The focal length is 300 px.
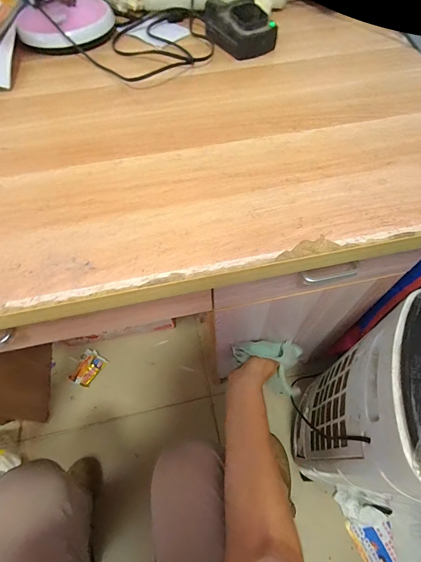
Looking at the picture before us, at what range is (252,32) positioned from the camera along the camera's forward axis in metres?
0.393

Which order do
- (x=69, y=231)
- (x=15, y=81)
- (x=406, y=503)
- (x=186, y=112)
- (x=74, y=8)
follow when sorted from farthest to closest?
(x=406, y=503), (x=74, y=8), (x=15, y=81), (x=186, y=112), (x=69, y=231)

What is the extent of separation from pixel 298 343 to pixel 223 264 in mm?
412

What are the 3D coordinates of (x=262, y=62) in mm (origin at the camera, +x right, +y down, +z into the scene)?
(73, -305, 412)

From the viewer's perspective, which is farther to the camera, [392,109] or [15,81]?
[15,81]

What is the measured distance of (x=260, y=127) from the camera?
33.5 cm

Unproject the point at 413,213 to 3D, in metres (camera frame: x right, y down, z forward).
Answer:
(0.183, -0.060, 0.265)

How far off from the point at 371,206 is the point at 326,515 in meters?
0.781

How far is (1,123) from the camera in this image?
358 millimetres

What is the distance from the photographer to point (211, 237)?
0.851 ft

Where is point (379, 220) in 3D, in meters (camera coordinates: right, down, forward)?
(0.150, -0.054, 0.262)

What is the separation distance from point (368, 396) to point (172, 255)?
0.317m

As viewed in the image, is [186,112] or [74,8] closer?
[186,112]

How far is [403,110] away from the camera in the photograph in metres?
0.339

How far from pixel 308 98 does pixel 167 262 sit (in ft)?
0.926

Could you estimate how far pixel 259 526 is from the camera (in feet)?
1.093

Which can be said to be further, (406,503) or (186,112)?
(406,503)

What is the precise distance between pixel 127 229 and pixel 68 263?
0.187ft

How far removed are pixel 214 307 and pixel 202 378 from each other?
1.850 ft

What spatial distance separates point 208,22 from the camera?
433 millimetres

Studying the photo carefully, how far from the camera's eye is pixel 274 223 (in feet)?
0.866

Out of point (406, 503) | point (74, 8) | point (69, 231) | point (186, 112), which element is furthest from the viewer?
point (406, 503)

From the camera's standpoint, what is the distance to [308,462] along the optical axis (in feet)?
2.040
